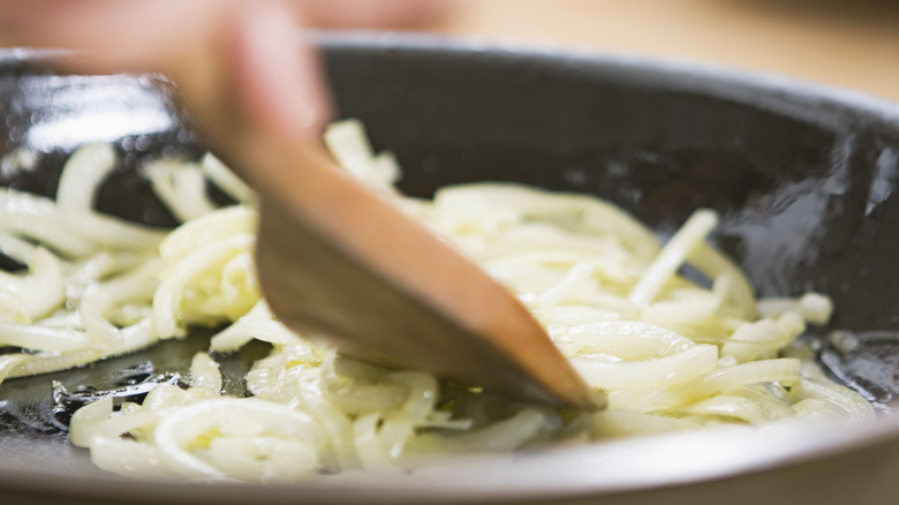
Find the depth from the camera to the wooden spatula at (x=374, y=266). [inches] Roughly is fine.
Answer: 12 in
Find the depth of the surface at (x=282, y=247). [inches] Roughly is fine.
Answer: 13 in
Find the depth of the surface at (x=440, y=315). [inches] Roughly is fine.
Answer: 13 in
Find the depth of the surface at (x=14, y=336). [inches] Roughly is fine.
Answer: 17 in
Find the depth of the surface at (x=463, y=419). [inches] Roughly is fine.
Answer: 14 in
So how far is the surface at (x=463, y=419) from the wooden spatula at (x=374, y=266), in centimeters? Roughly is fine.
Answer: 7 cm
